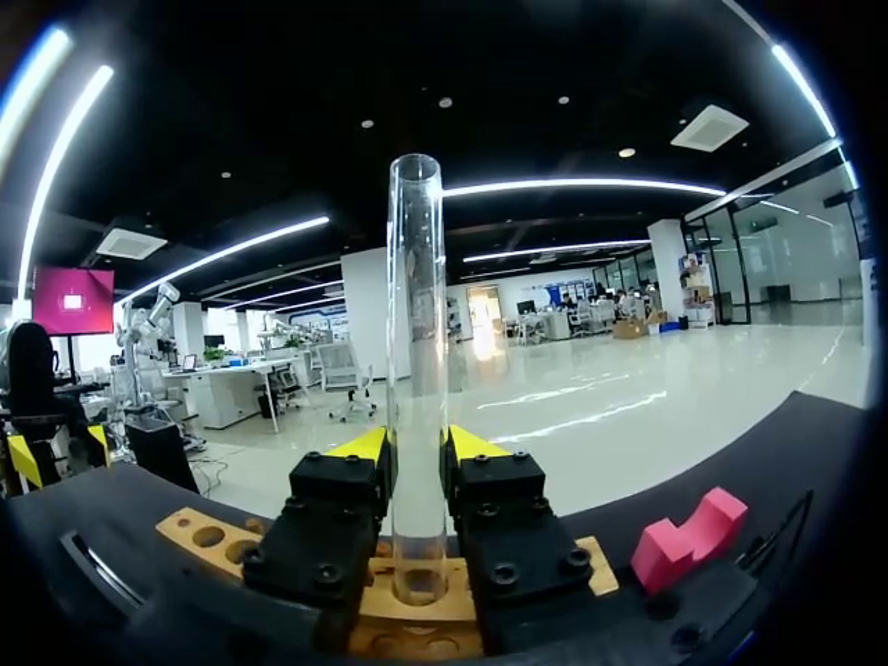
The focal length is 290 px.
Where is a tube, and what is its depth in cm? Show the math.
Position in the image: (418, 297)
Edge pixels: (387, 379), (446, 379)
Apparent size = 446 − 387 = 59 px
Physical size ≈ 2.0 cm
Depth = focal length × physical size / apparent size = 290 × 2.0 / 59 = 9.8 cm
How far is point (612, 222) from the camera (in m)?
5.020
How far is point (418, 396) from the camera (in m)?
0.099
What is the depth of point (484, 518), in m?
0.062
